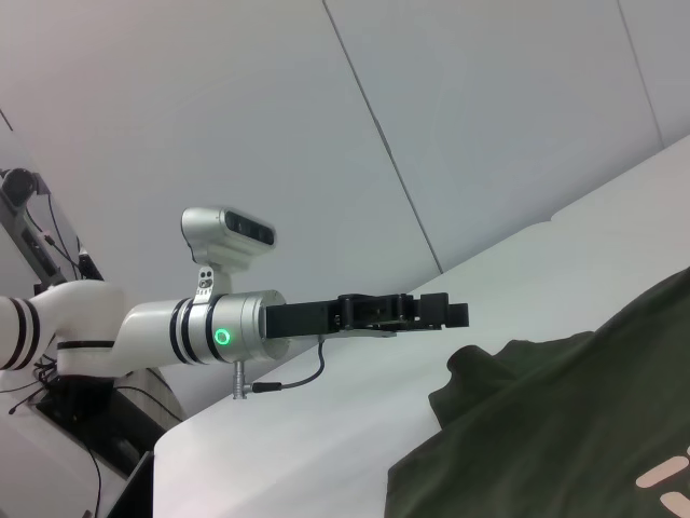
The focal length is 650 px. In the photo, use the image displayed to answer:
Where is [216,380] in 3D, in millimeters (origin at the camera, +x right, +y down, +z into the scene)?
(-180, 159, 877)

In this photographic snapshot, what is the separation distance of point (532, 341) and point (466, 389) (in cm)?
8.5

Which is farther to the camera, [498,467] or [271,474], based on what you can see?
[271,474]

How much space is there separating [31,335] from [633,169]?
0.79 metres

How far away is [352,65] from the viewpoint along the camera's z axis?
0.83m

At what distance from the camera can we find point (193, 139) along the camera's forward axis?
2.648 ft

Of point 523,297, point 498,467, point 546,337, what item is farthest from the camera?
point 523,297

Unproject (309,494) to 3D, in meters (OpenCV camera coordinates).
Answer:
(-0.035, 0.201, 0.566)

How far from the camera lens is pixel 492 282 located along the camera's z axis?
31.56 inches

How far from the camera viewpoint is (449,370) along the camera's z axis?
64.9 cm

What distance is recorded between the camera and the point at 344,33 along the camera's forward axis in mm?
820

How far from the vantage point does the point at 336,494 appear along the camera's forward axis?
54.8 cm

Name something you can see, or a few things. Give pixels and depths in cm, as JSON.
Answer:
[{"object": "pale wall", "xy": [485, 108], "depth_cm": 88.5}, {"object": "shirt", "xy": [561, 432], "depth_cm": 47.9}]

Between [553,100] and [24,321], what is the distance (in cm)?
71.7

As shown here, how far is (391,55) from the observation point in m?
0.84

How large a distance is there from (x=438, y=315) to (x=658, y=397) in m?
0.17

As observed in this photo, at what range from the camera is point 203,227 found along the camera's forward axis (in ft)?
1.69

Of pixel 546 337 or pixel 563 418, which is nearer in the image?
pixel 563 418
